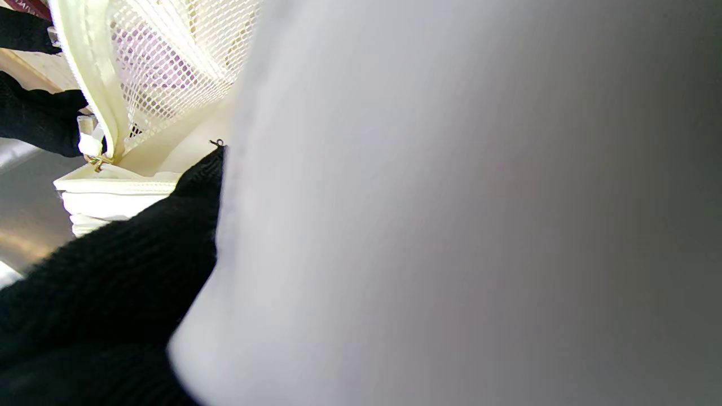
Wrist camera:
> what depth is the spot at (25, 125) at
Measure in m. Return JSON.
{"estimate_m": 0.224}
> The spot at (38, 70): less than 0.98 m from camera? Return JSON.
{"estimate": true}
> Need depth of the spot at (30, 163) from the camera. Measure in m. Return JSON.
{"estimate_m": 0.411}
